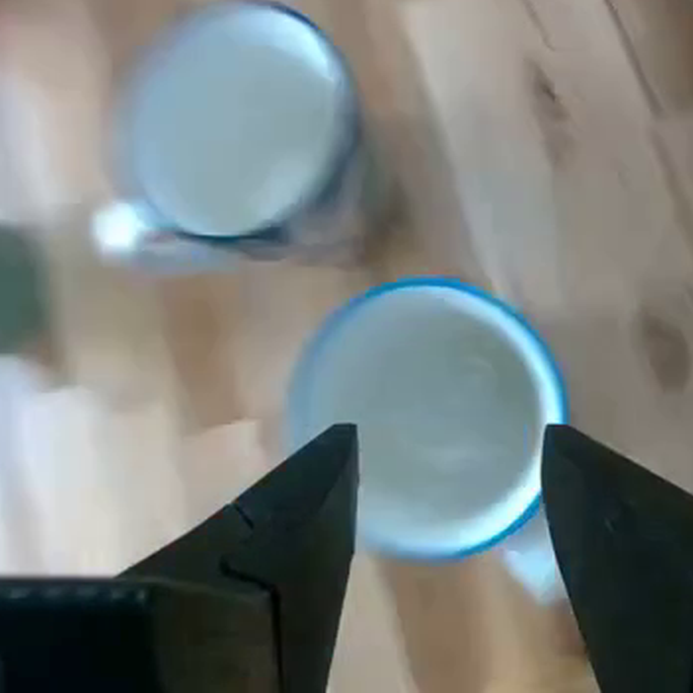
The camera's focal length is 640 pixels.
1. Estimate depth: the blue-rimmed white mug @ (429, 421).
8.6in
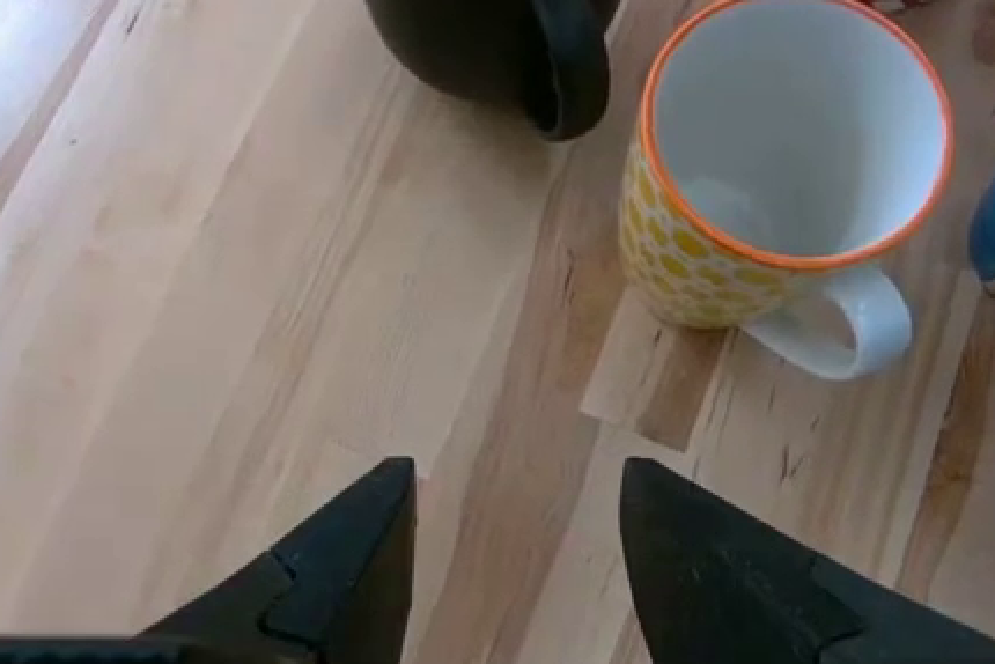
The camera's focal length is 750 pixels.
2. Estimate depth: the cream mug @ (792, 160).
10.6in
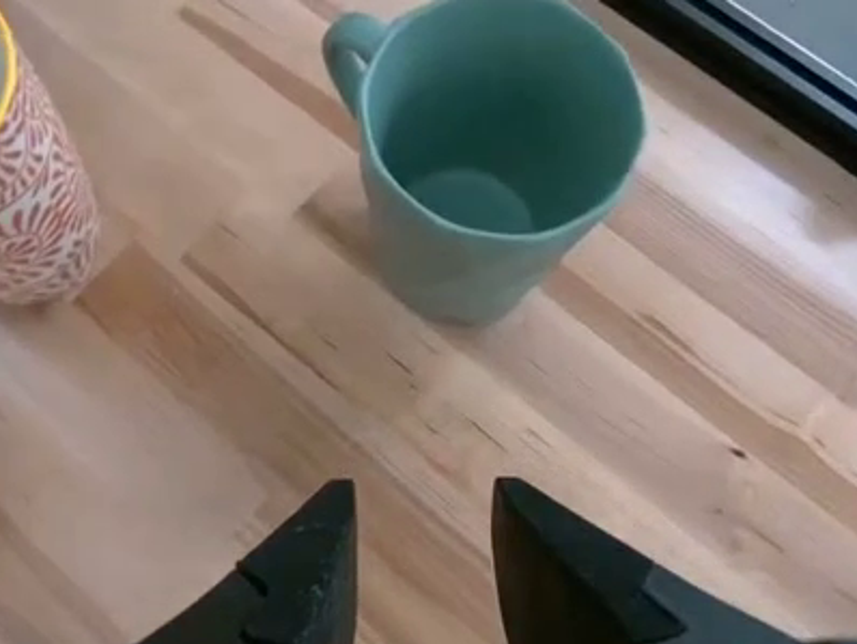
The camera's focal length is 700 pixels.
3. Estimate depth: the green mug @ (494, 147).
11.2in
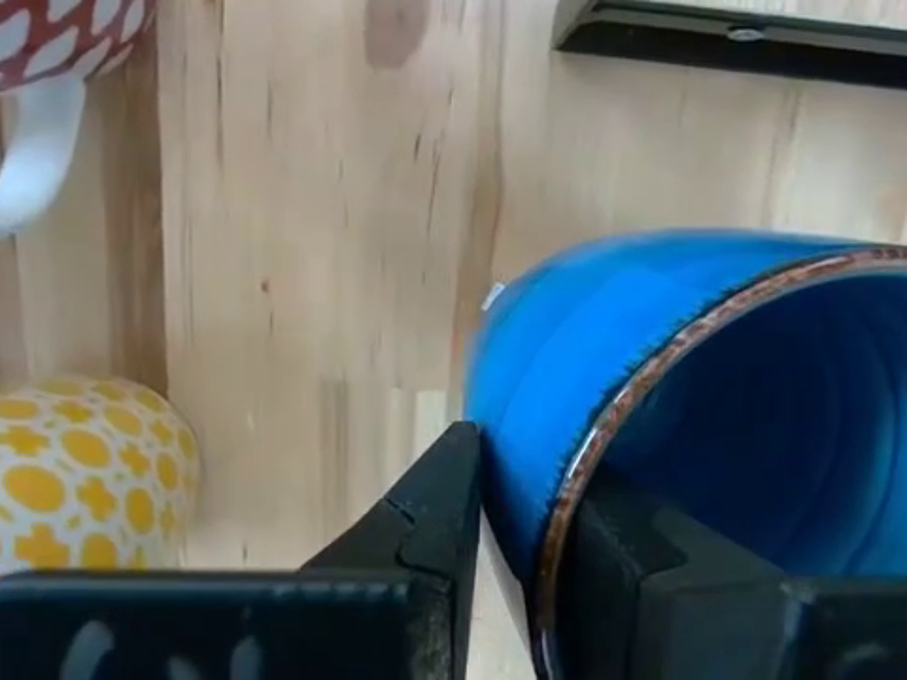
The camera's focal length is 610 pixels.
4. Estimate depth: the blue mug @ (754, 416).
5.4in
